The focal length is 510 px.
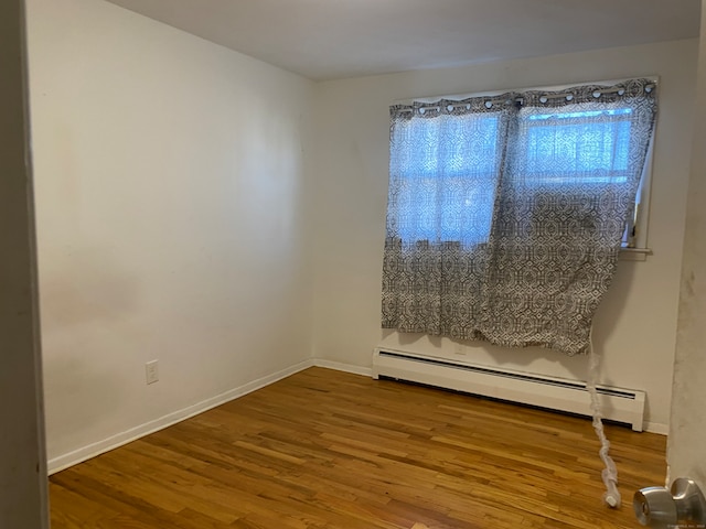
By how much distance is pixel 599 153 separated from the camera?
316 centimetres

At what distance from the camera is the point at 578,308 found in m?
3.24

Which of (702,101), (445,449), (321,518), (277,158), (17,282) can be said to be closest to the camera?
(17,282)

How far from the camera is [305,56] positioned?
3.50 meters

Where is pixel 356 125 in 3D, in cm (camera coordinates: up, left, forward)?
(111, -3, 406)

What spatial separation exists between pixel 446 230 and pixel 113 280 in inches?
87.0

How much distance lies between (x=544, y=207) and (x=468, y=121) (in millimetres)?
797

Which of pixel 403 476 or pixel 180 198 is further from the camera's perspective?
pixel 180 198

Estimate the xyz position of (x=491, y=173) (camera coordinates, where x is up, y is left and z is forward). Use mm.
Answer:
(624, -949, 3500)

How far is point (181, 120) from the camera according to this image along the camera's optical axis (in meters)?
3.06

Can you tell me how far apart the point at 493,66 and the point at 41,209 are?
114 inches

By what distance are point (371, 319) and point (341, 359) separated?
47 cm

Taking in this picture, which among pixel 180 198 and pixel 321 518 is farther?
pixel 180 198

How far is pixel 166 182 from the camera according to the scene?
300 cm

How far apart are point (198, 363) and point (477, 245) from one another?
205cm

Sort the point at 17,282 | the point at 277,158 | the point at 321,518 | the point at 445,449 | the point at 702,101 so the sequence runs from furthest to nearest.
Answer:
1. the point at 277,158
2. the point at 445,449
3. the point at 321,518
4. the point at 702,101
5. the point at 17,282

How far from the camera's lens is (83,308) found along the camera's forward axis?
8.57ft

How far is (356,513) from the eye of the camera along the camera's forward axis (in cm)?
221

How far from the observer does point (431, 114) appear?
3.68m

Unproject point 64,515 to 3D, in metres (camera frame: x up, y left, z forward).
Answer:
(-1.06, 1.21, 2.15)

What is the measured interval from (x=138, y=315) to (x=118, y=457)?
76 centimetres

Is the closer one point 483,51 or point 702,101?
point 702,101

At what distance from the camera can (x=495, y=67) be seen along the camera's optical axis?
3521 mm
